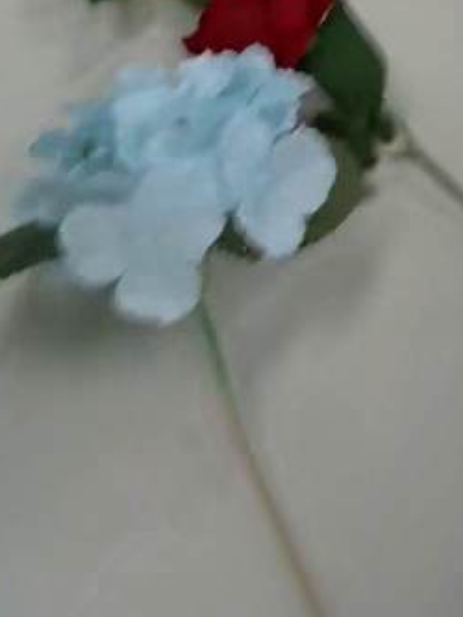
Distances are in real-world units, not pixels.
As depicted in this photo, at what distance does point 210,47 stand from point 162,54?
0.065 m

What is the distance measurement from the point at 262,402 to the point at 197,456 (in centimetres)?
3.9

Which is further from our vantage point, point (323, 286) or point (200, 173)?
point (323, 286)

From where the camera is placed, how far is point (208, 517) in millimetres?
338

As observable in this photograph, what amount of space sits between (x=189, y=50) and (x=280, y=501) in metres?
0.245

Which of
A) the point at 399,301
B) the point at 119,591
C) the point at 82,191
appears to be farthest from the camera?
the point at 399,301

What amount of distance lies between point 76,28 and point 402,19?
213 mm

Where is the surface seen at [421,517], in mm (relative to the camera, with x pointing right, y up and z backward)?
(88, -96, -341)

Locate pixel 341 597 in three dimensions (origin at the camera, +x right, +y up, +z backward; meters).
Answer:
(0.048, -0.124, -0.327)

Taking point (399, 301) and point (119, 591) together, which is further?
point (399, 301)

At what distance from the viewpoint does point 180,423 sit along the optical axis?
354 millimetres

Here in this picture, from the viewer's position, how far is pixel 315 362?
368 mm

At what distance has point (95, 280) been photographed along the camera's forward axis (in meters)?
0.284

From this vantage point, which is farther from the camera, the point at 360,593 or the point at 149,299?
the point at 360,593

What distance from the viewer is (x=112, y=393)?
358 mm

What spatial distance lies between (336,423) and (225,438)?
0.053 m

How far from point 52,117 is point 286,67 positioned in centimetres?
14.0

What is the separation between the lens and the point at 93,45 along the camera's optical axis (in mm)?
440

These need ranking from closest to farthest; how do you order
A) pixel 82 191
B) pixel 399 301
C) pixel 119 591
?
1. pixel 82 191
2. pixel 119 591
3. pixel 399 301

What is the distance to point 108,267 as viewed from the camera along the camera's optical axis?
28.4 cm

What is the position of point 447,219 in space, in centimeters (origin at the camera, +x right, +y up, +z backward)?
(12.3, 5.0, -40.2)

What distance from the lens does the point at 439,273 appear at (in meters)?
0.389

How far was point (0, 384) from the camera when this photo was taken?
358mm
